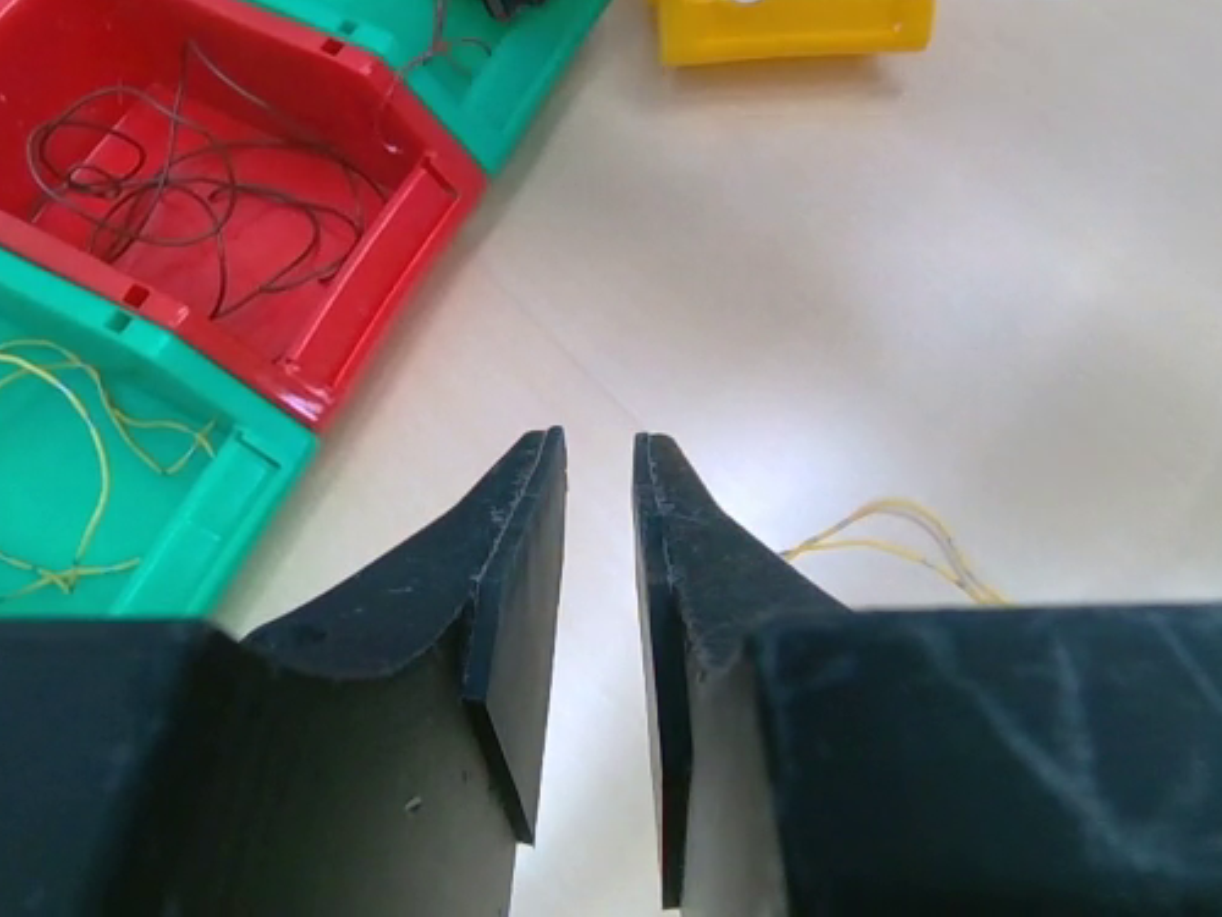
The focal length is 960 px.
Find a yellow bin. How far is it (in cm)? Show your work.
Pixel: (800, 23)
Edges: (653, 3), (934, 3)
Size in the image = 934 - 653 = 281 px
True size ≈ 12.0 cm
Distance = focal length · true size / size in the image = 960 · 12.0 / 281 = 41.0 cm
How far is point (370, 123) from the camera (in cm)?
35.9
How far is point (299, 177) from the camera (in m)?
0.40
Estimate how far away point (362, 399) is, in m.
0.37
